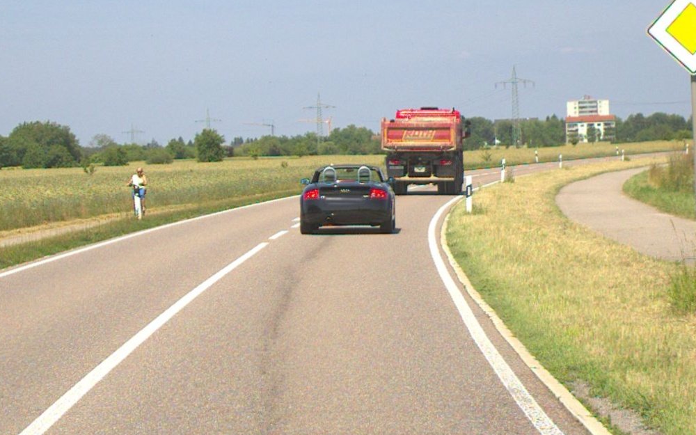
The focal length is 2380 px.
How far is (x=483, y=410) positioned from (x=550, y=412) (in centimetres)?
41

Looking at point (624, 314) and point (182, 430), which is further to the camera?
point (624, 314)

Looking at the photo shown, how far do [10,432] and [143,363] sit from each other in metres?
4.49

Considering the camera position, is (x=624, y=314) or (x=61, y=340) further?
(x=624, y=314)

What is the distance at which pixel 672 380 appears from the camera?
15.4 metres

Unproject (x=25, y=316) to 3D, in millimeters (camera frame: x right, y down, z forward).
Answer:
(-3084, 942, 22760)

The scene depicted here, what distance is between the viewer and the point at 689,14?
2138 centimetres

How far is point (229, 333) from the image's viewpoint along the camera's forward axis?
20532mm

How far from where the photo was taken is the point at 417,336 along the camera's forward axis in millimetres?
19970

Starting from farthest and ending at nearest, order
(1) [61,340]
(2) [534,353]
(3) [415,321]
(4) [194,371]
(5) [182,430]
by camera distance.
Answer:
(3) [415,321], (1) [61,340], (2) [534,353], (4) [194,371], (5) [182,430]

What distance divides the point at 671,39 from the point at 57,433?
385 inches

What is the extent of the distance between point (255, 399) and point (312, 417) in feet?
3.95

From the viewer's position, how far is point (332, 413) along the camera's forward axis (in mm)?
14238

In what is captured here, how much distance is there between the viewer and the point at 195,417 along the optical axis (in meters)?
14.0

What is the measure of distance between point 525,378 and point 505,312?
6917mm

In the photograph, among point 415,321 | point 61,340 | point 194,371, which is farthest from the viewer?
point 415,321

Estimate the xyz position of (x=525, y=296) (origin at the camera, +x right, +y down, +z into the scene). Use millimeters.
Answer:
(1816, 811, 24499)

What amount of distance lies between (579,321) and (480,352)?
202cm

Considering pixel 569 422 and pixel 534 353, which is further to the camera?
pixel 534 353

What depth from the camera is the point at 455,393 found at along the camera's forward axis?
50.5 ft

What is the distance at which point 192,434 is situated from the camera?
13.2m

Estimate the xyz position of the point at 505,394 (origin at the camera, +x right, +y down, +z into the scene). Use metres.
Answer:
(1.01, 1.13, 15.37)

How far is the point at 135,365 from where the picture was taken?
17.4 metres
